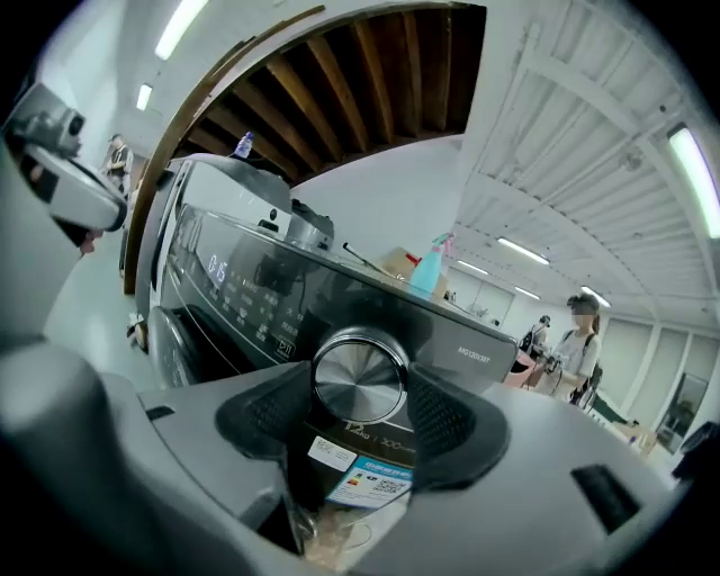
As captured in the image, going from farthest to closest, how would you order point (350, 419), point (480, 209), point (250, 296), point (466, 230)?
point (466, 230) → point (480, 209) → point (250, 296) → point (350, 419)

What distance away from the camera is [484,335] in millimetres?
97

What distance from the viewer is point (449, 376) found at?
68 millimetres

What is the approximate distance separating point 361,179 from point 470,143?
3.800 feet

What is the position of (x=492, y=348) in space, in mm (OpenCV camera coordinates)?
(90, 44, 96)

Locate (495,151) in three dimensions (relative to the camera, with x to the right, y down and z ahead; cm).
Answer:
(149.1, -146.1, 129.9)

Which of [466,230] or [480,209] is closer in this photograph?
[480,209]

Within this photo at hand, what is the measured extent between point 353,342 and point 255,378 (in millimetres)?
57

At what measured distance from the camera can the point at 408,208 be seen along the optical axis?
155.7cm

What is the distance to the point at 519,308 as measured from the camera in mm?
5054

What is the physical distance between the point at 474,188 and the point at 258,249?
9.466 ft

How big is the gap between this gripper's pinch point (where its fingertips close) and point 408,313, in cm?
5.1

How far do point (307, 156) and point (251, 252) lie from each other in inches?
72.82

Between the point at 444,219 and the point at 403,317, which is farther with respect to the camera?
the point at 444,219

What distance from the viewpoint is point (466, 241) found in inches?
163.90

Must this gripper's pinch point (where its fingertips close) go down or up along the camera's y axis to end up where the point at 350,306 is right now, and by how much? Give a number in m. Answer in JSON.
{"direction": "up", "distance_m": 0.037}

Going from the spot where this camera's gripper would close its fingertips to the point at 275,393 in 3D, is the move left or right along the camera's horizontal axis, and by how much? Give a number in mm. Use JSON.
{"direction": "left", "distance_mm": 28}

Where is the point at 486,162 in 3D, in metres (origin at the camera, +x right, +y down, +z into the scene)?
(1.534, -1.473, 1.534)

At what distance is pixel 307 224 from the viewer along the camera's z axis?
1146 mm

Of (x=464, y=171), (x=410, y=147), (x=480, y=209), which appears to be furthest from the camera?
(x=480, y=209)

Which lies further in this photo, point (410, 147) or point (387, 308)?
point (410, 147)

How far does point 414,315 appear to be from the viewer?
0.11 metres

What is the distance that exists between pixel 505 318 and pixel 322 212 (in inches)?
289.60

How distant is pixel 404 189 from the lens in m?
1.53

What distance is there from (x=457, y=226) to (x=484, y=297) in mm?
3596

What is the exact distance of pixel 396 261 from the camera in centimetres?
144.6

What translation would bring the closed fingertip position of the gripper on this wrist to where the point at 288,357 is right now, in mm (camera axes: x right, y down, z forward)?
(-49, 5, 15)
